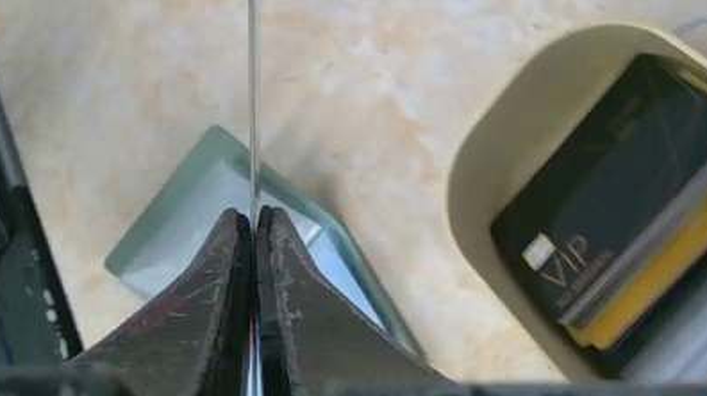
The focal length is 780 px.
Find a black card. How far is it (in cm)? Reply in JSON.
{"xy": [657, 125], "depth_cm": 24.9}
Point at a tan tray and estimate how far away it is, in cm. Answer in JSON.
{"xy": [563, 81], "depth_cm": 27.6}
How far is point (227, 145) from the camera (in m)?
0.368
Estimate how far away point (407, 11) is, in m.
0.382
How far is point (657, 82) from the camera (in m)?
0.254
